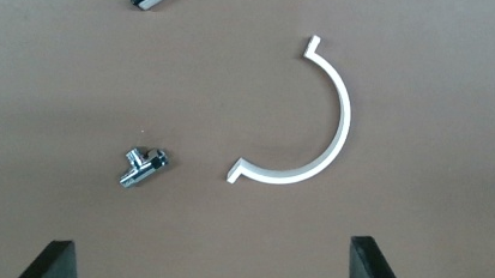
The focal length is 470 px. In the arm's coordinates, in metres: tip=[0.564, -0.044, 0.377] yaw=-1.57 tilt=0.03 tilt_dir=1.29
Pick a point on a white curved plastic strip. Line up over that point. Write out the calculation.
White curved plastic strip: at (242, 169)
Spot straight below the gripper: (244, 100)
Gap right in the image ≈ -0.003 m
Gap up in the image ≈ -0.078 m
Image right, in the arm's axes = (cos(yaw), sin(yaw)) = (cos(-1.57), sin(-1.57)) = (0.001, -1.000)
Image up, in the arm's axes = (-sin(yaw), cos(yaw)) = (1.000, 0.001)
Move = gap right · image right + gap up · image up = -0.003 · (0.001, -1.000) + (-0.078) · (1.000, 0.001) = (-0.078, 0.003) m
Target = tip + move = (0.564, -0.044) + (-0.078, 0.003) = (0.486, -0.041) m
Length of the move = √((-0.078)² + 0.003²) = 0.078 m
Lined up before the move (within 0.02 m)? 0.078 ≥ 0.02, so no
